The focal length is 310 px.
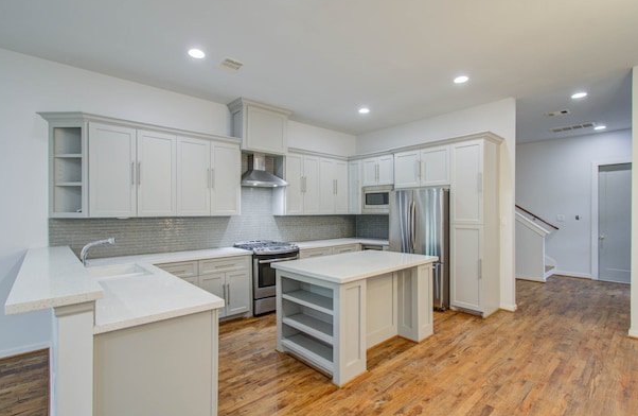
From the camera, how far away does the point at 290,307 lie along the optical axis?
3.02 m

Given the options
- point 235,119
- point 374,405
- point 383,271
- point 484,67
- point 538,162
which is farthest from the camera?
point 538,162

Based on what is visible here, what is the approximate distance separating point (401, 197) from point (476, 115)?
1602mm

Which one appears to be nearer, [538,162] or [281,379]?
[281,379]

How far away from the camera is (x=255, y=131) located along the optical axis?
4.29 meters

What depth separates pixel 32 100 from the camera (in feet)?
9.87

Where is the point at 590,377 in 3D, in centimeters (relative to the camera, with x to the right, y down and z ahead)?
(222, 138, 257)

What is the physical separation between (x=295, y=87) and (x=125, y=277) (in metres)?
2.76

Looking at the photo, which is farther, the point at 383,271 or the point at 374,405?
the point at 383,271

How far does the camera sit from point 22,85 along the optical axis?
2.96 meters

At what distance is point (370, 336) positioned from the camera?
9.93 ft

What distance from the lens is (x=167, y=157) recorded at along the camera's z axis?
11.8ft

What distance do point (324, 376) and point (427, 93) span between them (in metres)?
3.51

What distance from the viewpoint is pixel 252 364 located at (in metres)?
2.74

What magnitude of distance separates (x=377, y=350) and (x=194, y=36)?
3313 millimetres

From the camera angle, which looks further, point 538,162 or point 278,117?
point 538,162

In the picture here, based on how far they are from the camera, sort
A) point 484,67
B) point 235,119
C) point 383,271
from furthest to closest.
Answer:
point 235,119, point 484,67, point 383,271

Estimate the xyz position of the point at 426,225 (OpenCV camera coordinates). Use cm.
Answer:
(149, 25, 435)

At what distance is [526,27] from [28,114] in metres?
4.56

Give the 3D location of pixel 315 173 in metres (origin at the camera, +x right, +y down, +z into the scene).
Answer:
(-0.07, -0.57, 5.23)

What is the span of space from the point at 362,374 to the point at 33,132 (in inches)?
151

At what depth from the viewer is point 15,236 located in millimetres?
2904

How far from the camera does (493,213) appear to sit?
425cm
